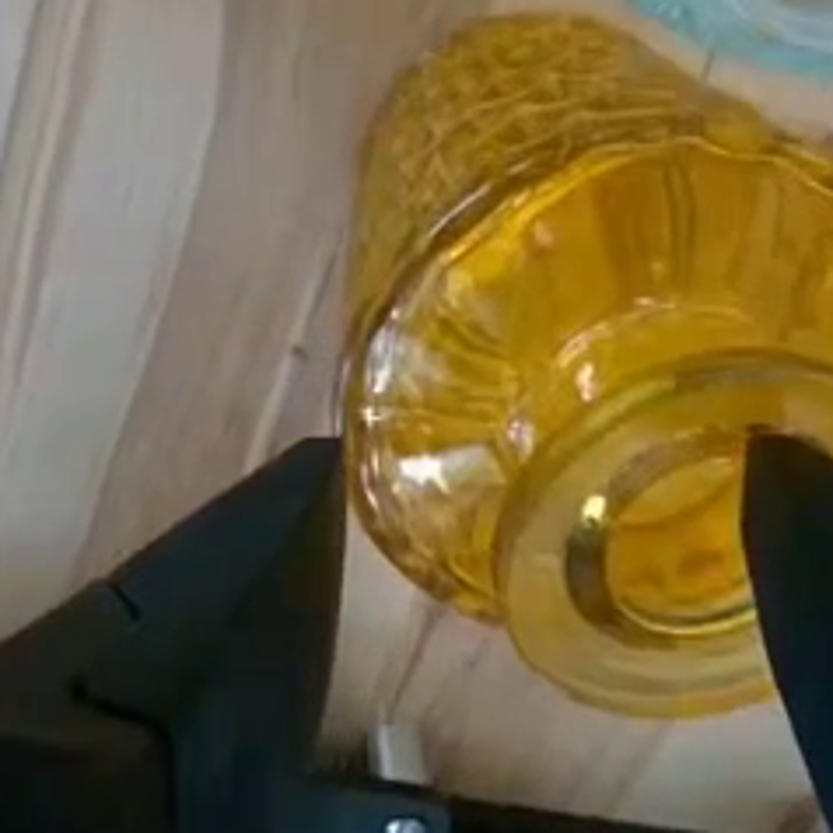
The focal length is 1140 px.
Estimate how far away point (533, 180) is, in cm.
11.7
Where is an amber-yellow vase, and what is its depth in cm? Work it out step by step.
Pixel: (642, 285)
Edge pixels: (442, 596), (775, 133)
Span in pixels = √((775 - 442)² + (596 - 133)²) = 570 px
Actual span ≈ 6.3 cm
Depth = focal length · actual span / span in pixels = 1140 · 6.3 / 570 = 12.6 cm
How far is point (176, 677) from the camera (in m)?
0.06
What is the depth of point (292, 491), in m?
0.09
